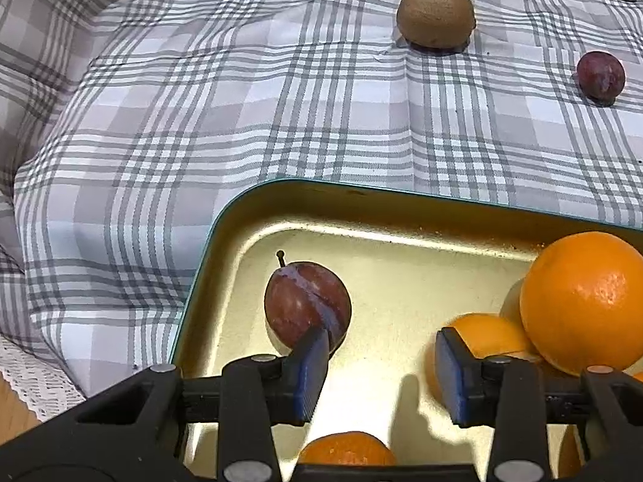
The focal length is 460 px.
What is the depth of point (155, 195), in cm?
24.7
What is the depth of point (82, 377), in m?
0.235
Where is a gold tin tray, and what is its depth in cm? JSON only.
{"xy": [417, 261], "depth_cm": 24.3}
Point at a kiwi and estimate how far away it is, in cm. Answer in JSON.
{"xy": [435, 16], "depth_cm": 30.7}
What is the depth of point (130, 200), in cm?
24.5
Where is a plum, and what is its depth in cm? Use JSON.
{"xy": [305, 295], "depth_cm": 19.2}
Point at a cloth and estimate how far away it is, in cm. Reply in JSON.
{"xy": [79, 111], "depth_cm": 28.0}
